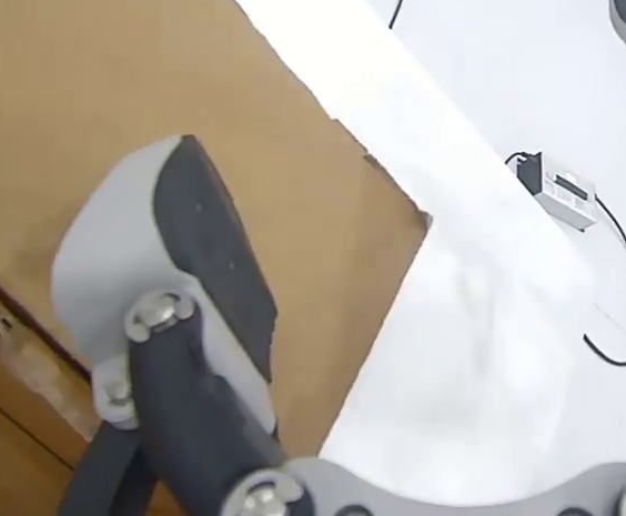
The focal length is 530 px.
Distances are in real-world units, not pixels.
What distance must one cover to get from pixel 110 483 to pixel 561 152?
63.78 inches

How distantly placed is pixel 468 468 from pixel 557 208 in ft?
3.857

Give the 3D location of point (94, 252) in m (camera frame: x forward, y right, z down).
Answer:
(0.093, -0.033, -0.001)

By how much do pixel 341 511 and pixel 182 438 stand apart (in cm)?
2.2

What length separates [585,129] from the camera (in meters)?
1.577

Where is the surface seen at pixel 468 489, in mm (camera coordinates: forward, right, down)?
(349, 98, 148)

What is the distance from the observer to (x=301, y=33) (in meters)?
0.378

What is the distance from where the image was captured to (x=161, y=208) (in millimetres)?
97

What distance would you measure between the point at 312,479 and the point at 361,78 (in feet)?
1.195

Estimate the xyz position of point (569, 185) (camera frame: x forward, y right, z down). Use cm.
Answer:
(140.5, 72.7, -19.4)

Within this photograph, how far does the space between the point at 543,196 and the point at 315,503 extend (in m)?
1.403

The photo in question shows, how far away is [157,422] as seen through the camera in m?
0.079

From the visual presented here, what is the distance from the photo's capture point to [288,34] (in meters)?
0.372

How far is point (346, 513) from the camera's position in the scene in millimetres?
69

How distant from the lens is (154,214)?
0.094 m

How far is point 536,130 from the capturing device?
4.728ft

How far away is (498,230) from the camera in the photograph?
1.381 feet
